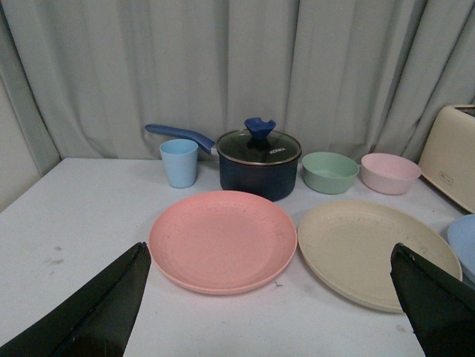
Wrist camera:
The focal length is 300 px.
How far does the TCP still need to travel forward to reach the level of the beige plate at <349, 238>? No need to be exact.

about 30 centimeters

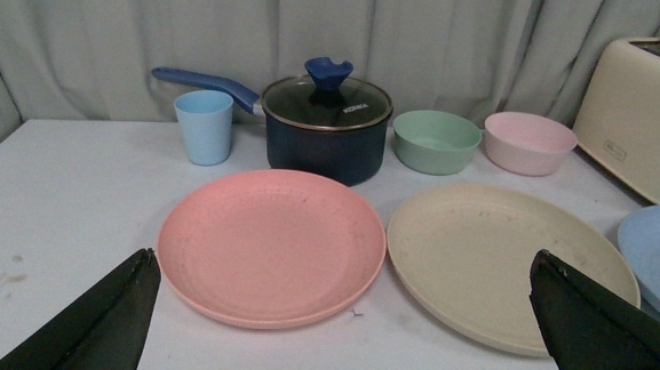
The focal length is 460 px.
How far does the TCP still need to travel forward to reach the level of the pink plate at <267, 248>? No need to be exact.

about 29 centimeters

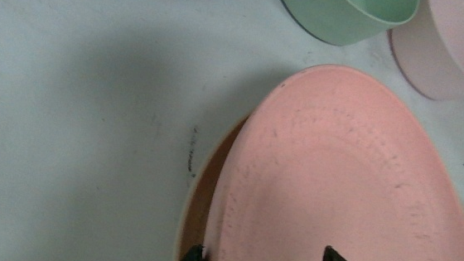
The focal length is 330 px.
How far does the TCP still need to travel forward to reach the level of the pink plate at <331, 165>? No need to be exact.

about 9 centimeters

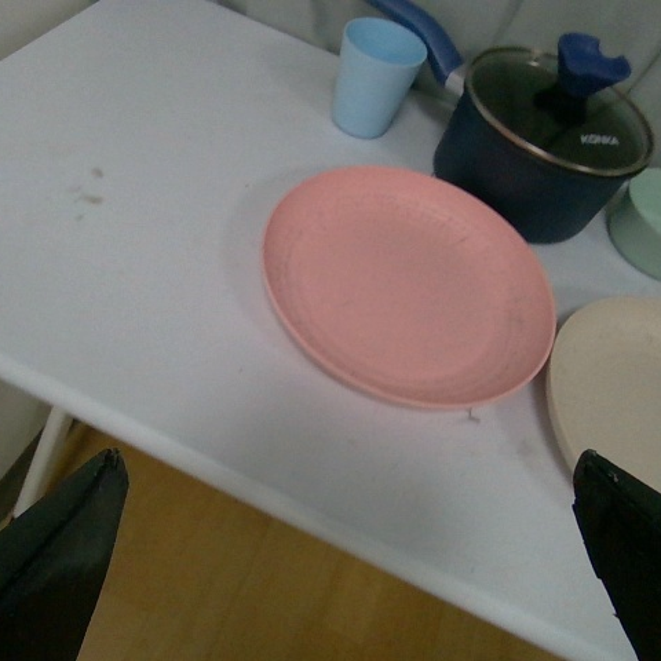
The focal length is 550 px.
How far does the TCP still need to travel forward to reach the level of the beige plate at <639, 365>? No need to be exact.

about 28 centimeters

